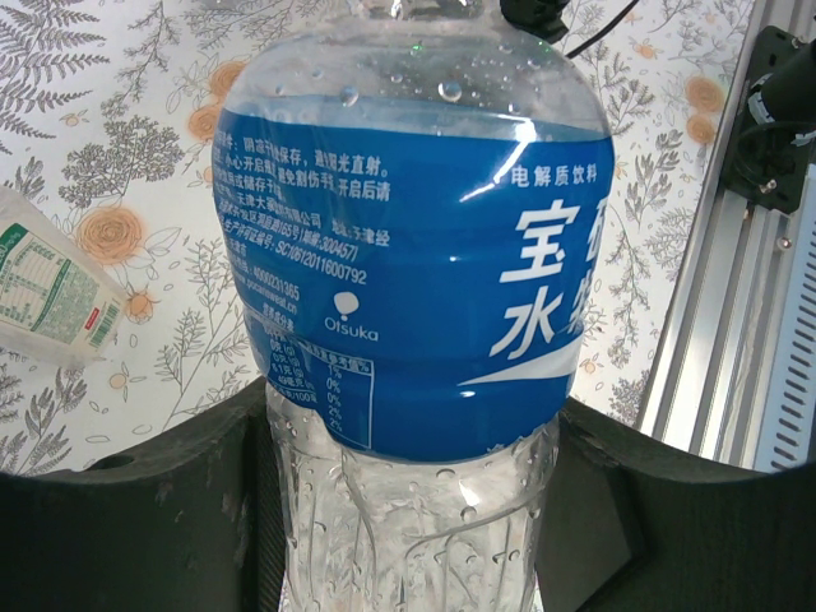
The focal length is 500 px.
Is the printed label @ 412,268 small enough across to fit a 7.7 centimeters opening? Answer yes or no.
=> yes
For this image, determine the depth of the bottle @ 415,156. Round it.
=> ~0.06 meters
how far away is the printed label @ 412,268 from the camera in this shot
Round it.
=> ~0.06 meters
